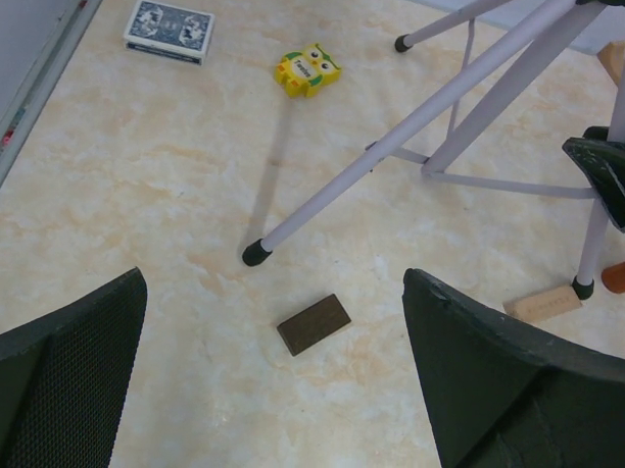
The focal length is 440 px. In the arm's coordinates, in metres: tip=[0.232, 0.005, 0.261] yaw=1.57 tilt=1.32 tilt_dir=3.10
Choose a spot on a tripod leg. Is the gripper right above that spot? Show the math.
Tripod leg: at (615, 132)
Spot straight below the gripper: (227, 374)
Error right in the image ≈ 0.262 m
Error up in the image ≈ 0.148 m
Image right, in the arm's axes = (cos(yaw), sin(yaw)) = (cos(1.57), sin(1.57)) = (0.001, 1.000)
Image up, in the arm's axes = (-sin(yaw), cos(yaw)) = (-1.000, 0.001)
Move = error right * image right + error up * image up = 0.262 * (0.001, 1.000) + 0.148 * (-1.000, 0.001) = (-0.148, 0.262) m
New position = tip + move = (0.232, 0.005) + (-0.148, 0.262) = (0.084, 0.267) m
Distance to move = sqrt((-0.148)^2 + 0.262^2) = 0.301 m
Lined up (within 0.02 m)? 0.301 >= 0.02, so no
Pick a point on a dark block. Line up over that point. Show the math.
Dark block: at (315, 324)
Spot straight below the gripper: (227, 374)
Error right in the image ≈ 0.074 m
Error up in the image ≈ 0.041 m
Image right, in the arm's axes = (cos(yaw), sin(yaw)) = (cos(1.57), sin(1.57)) = (0.001, 1.000)
Image up, in the arm's axes = (-sin(yaw), cos(yaw)) = (-1.000, 0.001)
Move = error right * image right + error up * image up = 0.074 * (0.001, 1.000) + 0.041 * (-1.000, 0.001) = (-0.041, 0.074) m
New position = tip + move = (0.232, 0.005) + (-0.041, 0.074) = (0.191, 0.079) m
Distance to move = sqrt((-0.041)^2 + 0.074^2) = 0.085 m
Lined up to begin with (within 0.02 m)? 0.085 >= 0.02, so no
